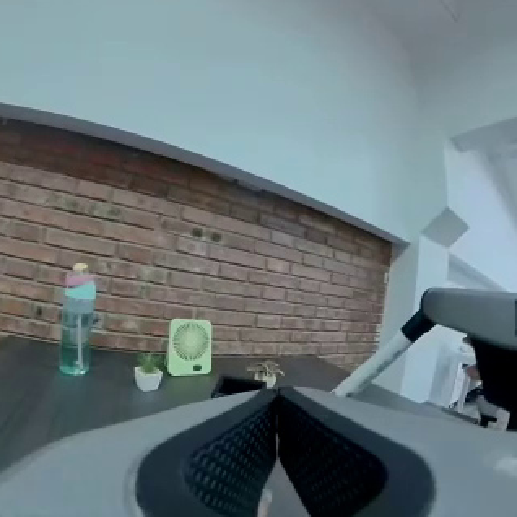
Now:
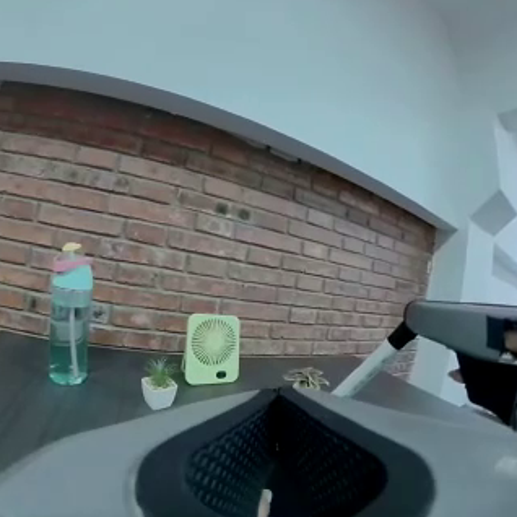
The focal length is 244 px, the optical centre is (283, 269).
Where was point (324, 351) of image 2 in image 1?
[288, 352]
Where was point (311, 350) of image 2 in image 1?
[276, 351]
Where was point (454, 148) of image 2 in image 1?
[407, 171]
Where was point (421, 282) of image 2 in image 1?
[379, 290]
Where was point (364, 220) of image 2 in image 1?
[322, 238]
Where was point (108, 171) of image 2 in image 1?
[103, 202]
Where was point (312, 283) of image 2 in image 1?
[276, 294]
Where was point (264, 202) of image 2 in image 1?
[233, 226]
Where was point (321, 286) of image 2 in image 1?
[283, 296]
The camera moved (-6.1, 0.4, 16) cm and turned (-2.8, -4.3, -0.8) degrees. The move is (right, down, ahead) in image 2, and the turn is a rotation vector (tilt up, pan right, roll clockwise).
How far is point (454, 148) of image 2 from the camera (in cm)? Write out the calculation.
Same point in image 1: (407, 171)
Lens distortion: too large to triangulate
Depth ≈ 109.0 cm
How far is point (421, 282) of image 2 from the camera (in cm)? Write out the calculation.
Same point in image 1: (379, 290)
Lens distortion: too large to triangulate
Depth ≈ 119.8 cm
